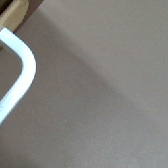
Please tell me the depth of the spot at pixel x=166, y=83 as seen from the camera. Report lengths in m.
0.320

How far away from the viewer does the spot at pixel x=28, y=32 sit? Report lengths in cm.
30.0

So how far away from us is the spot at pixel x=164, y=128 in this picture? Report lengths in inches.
12.1

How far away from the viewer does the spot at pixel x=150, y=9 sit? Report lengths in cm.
33.6

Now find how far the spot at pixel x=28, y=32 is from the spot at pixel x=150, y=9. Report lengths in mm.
149

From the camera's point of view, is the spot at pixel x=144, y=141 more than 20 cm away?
yes

